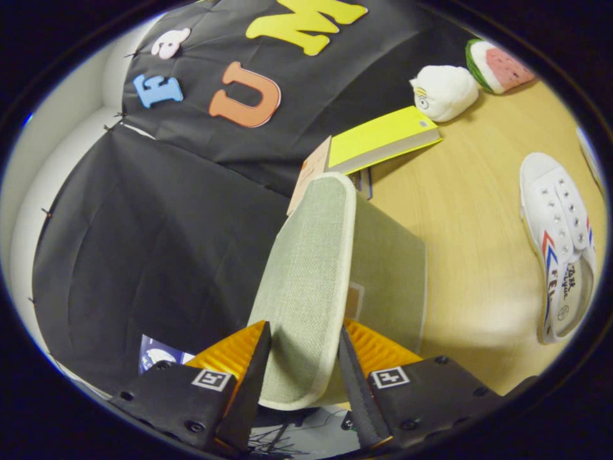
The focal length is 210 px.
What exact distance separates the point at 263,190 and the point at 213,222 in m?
0.325

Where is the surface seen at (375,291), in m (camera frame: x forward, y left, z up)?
(0.181, -0.066, -0.066)

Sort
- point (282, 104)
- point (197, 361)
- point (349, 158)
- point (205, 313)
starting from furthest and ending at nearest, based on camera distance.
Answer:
point (205, 313), point (282, 104), point (349, 158), point (197, 361)

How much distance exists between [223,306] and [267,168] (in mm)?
809

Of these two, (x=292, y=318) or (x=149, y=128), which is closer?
(x=292, y=318)

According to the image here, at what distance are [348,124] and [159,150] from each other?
3.400ft

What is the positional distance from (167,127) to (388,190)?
1.200 metres

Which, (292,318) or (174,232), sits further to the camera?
(174,232)

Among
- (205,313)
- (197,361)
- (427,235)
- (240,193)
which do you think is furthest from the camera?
(240,193)

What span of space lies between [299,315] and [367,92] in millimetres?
730

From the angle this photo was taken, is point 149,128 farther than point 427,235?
Yes

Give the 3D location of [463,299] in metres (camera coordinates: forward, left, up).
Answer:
(0.193, -0.204, -0.101)

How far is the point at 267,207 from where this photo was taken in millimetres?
1045

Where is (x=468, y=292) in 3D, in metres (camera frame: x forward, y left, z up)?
(0.191, -0.210, -0.091)

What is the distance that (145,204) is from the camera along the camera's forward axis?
0.808 meters

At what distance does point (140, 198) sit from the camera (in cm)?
80.0

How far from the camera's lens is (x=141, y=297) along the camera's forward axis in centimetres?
69.6

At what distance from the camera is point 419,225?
0.324 metres

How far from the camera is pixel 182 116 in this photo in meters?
0.758

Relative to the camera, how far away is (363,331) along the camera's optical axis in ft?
0.373

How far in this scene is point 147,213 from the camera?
0.806m

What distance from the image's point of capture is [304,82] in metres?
0.535

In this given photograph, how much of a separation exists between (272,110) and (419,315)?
86.2 cm
